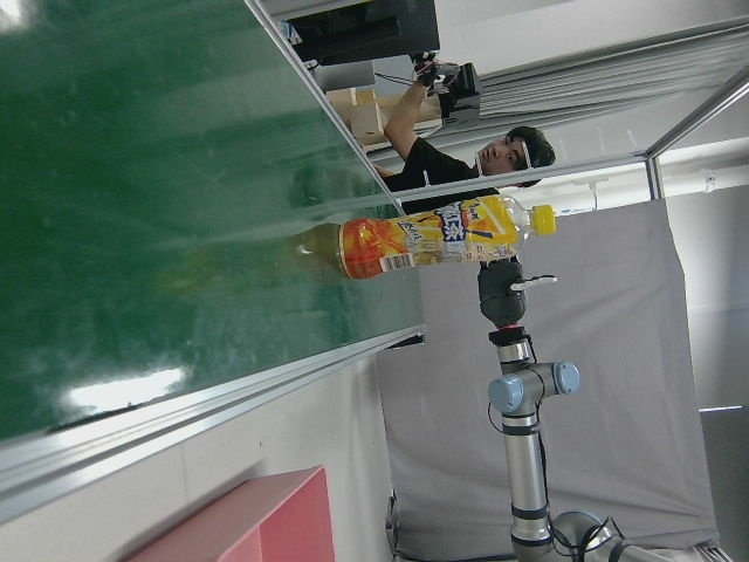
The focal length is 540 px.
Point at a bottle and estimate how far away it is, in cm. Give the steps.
Pixel: (482, 228)
Edges: (441, 208), (450, 261)
Apparent size = √((450 - 441)² + (261 - 208)²) = 54 px
Physical size ≈ 5.9 cm
Distance = focal length × physical size / apparent size = 540 × 5.9 / 54 = 59.0 cm
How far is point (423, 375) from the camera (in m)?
1.694
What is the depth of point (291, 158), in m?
0.433
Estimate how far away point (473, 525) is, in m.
1.617
